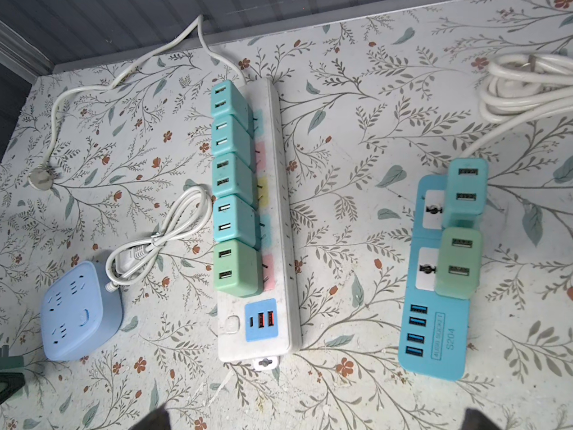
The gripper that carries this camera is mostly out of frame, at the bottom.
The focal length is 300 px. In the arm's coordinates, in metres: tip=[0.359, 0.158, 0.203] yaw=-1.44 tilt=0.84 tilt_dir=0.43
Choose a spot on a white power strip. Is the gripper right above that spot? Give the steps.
White power strip: pixel (264, 350)
Going straight down, the gripper lands at: (381, 385)
Gap right in the picture ≈ -0.100 m
Gap up in the picture ≈ 0.028 m
Picture right, in the arm's axes = (cos(yaw), sin(yaw)) = (cos(-1.44), sin(-1.44)) = (0.130, -0.991)
Picture up, in the arm's axes = (-sin(yaw), cos(yaw)) = (0.991, 0.130)
Move = gap right × picture right + gap up × picture up = -0.100 × (0.130, -0.991) + 0.028 × (0.991, 0.130) = (0.015, 0.103) m
New position = tip + move = (0.359, 0.158) + (0.015, 0.103) = (0.374, 0.261) m
Distance to move = √(0.015² + 0.103²) = 0.104 m
Lined up (within 0.02 m)? 0.104 ≥ 0.02, so no
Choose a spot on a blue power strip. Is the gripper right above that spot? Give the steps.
Blue power strip: pixel (432, 346)
Going straight down, the gripper lands at: (381, 385)
Gap right in the picture ≈ 0.045 m
Gap up in the picture ≈ 0.028 m
Picture right, in the arm's axes = (cos(yaw), sin(yaw)) = (cos(-1.44), sin(-1.44)) = (0.130, -0.991)
Picture up, in the arm's axes = (-sin(yaw), cos(yaw)) = (0.991, 0.130)
Move = gap right × picture right + gap up × picture up = 0.045 × (0.130, -0.991) + 0.028 × (0.991, 0.130) = (0.034, -0.041) m
New position = tip + move = (0.359, 0.158) + (0.034, -0.041) = (0.393, 0.117) m
Distance to move = √(0.034² + (-0.041)²) = 0.053 m
Lined up (within 0.02 m)? 0.053 ≥ 0.02, so no
